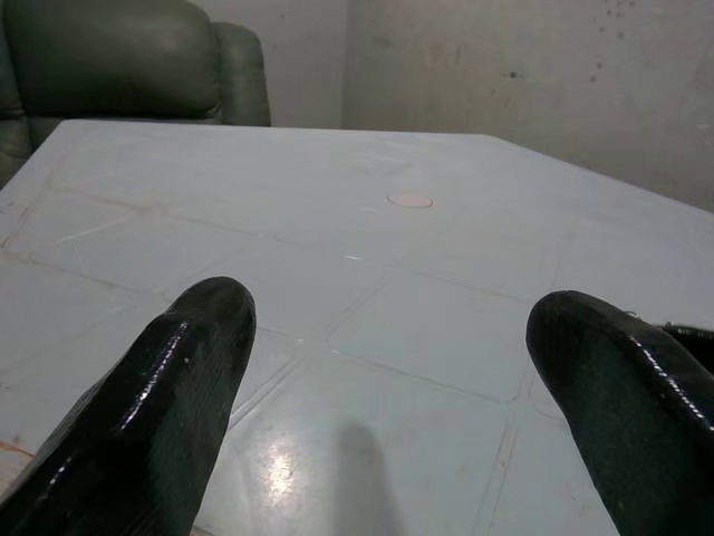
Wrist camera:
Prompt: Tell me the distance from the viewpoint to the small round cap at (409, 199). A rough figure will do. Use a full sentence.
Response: The distance from the camera to the small round cap at (409, 199) is 506 mm.

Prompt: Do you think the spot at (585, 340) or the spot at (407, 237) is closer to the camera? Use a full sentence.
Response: Of the spot at (585, 340) and the spot at (407, 237), the camera is closer to the spot at (585, 340).

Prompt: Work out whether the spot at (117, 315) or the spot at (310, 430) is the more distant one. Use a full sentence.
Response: Out of the spot at (117, 315) and the spot at (310, 430), the one further from the camera is the spot at (117, 315).

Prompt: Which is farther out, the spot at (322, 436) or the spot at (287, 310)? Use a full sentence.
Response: Of the pair the spot at (322, 436) and the spot at (287, 310), the one farther out is the spot at (287, 310).

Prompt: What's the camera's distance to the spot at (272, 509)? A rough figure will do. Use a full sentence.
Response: The scene depth at the spot at (272, 509) is 166 mm.

